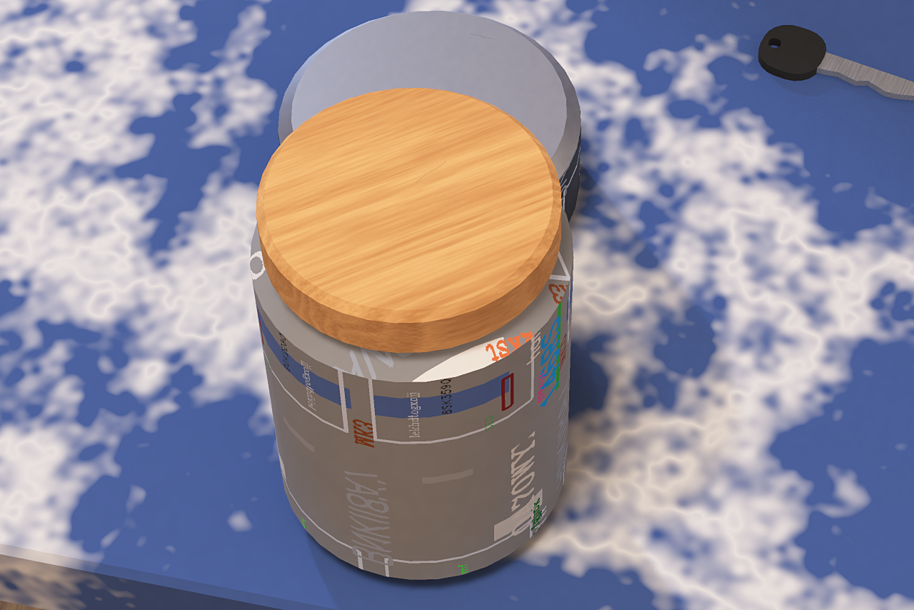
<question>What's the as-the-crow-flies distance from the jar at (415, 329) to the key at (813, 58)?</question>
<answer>236mm</answer>
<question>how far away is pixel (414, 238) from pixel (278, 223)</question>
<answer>31mm</answer>
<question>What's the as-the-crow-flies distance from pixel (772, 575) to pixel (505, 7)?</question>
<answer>214mm</answer>
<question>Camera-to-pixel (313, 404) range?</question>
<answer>524mm</answer>
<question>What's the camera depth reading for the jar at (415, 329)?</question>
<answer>493mm</answer>
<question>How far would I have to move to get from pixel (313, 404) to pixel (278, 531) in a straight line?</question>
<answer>75mm</answer>
